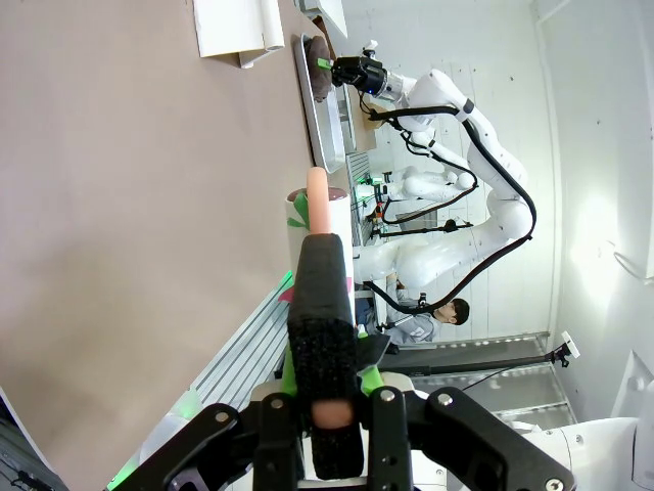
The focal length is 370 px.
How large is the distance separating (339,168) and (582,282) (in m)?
3.256

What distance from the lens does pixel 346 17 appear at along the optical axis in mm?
3675

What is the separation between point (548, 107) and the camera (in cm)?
348.0

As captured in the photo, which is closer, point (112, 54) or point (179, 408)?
point (112, 54)

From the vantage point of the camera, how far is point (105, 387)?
0.245 m

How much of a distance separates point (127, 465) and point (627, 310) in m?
3.137

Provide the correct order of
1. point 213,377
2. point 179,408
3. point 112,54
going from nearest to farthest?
point 112,54, point 179,408, point 213,377

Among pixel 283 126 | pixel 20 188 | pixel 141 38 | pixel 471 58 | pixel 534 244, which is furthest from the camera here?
pixel 534 244

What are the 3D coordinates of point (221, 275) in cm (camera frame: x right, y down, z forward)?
(-13.9, 1.4, 43.9)

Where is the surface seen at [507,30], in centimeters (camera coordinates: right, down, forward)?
(198.0, -267.9, 330.7)

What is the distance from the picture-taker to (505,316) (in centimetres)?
436.1

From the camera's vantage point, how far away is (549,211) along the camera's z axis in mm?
3827

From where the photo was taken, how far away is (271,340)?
0.882 metres

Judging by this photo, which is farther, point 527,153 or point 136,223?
point 527,153

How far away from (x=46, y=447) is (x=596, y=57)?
353.7cm

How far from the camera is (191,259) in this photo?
0.381 meters

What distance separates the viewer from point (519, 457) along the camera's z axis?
0.072 metres

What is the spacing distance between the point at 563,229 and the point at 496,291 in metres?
1.141

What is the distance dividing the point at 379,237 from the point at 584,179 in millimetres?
2122

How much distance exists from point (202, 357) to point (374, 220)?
2.421 metres

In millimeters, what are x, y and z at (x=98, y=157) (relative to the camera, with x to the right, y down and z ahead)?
(-193, -88, 251)

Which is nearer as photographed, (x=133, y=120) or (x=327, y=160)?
(x=133, y=120)

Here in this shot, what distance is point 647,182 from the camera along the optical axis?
71.30 inches
